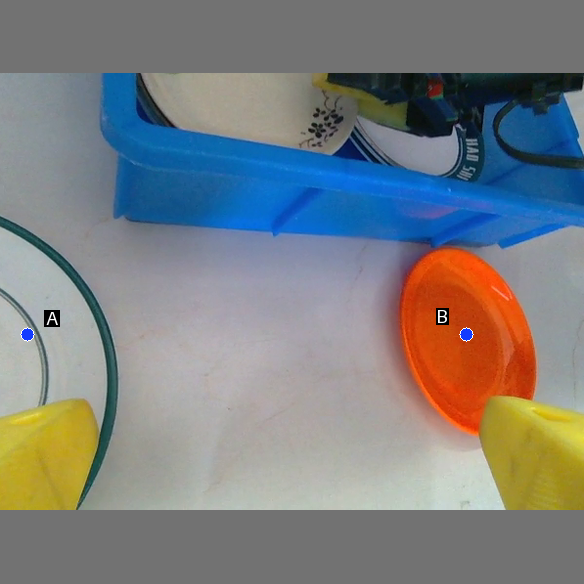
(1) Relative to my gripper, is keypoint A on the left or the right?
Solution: Left
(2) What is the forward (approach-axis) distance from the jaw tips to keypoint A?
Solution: 8.2 cm
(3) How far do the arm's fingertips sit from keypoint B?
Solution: 27.7 cm
